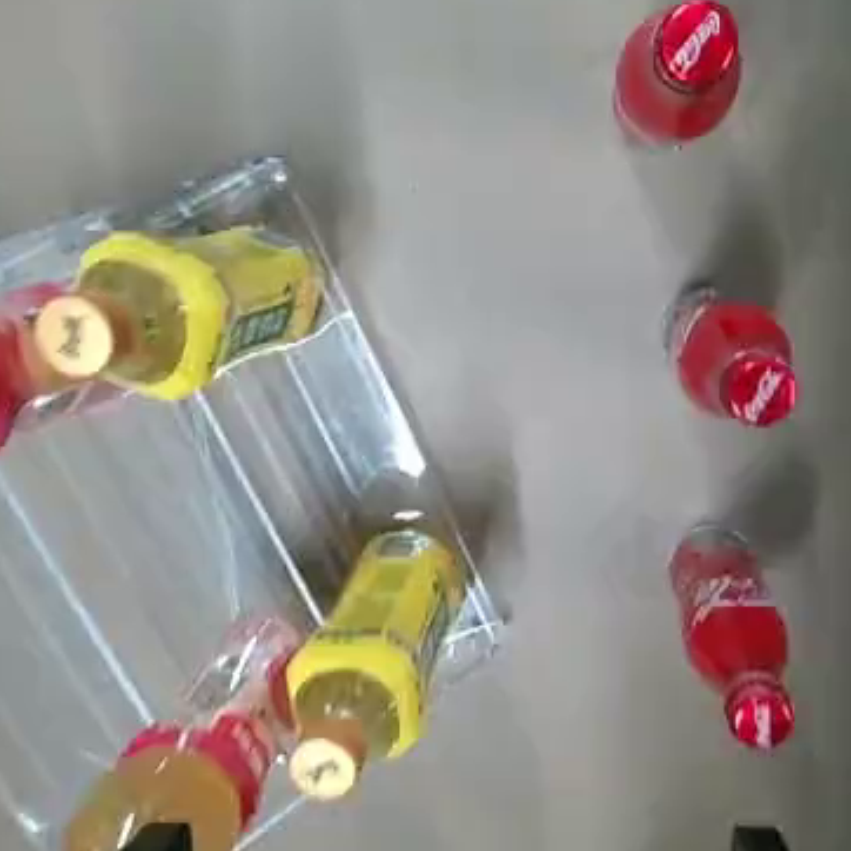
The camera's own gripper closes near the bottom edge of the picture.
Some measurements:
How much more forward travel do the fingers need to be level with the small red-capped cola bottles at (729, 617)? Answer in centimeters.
29.8 cm.
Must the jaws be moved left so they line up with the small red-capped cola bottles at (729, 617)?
No.
